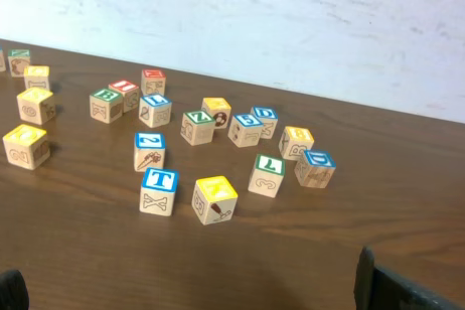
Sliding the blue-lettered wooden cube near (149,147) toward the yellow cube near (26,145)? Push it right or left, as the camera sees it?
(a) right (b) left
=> b
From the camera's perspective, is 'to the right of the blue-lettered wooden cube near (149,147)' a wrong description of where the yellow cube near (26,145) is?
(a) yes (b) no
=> a
